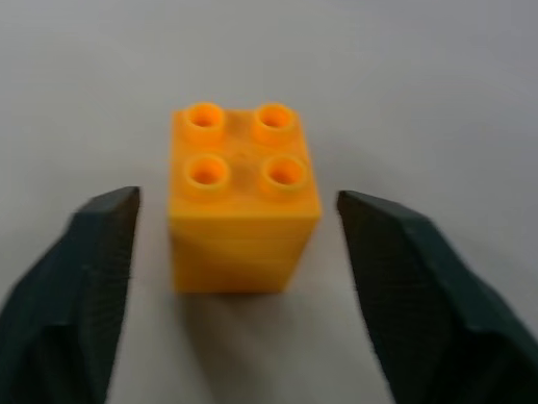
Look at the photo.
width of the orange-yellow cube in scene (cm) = 3.2
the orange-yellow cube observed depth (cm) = 8.6
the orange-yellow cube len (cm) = 4.6
